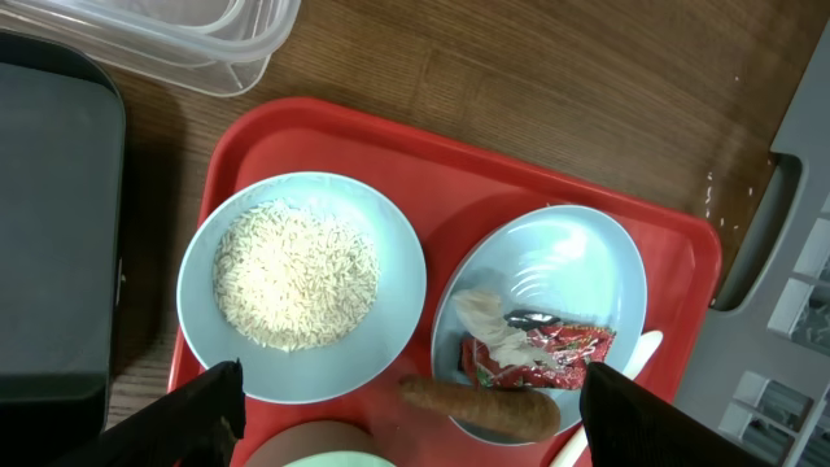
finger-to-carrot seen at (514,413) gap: 21.5cm
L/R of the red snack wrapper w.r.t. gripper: right
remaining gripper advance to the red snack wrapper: 18.3cm
